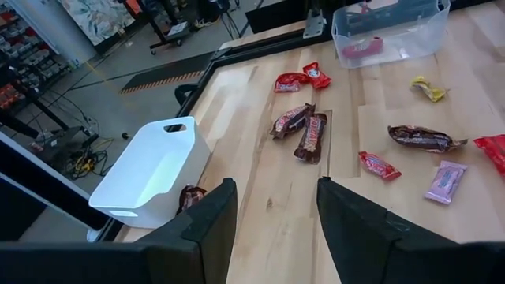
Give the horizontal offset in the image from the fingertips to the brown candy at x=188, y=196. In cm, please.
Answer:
Something like 11.7 centimetres left.
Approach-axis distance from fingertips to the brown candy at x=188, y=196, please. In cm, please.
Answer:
Around 25.6 centimetres to go.
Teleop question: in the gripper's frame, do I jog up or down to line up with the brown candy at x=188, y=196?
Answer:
The gripper should go down.
